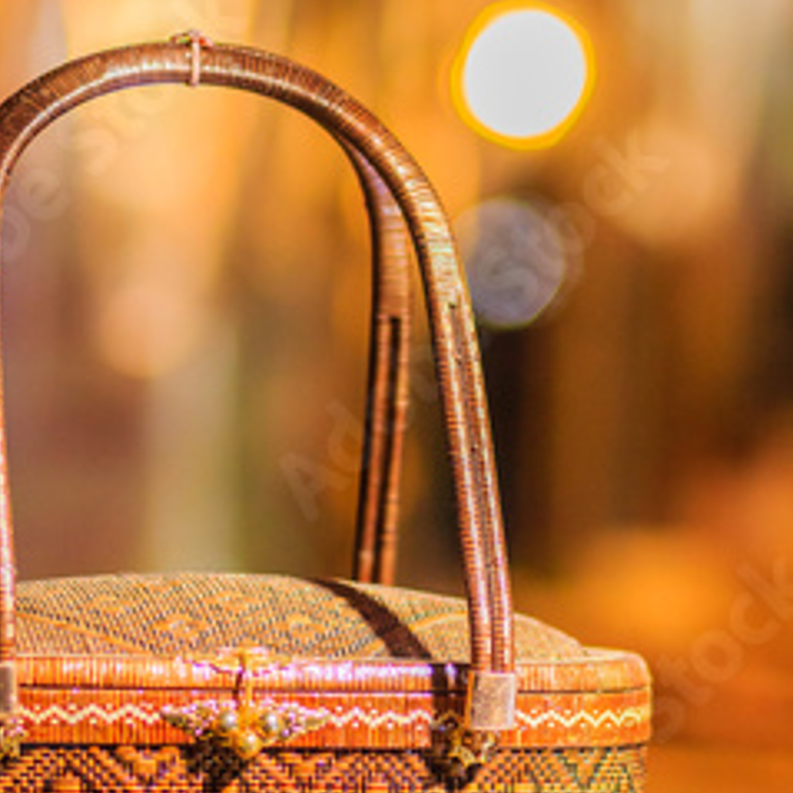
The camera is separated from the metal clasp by 64.8 centimetres.
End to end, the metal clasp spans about 3.4 centimetres.
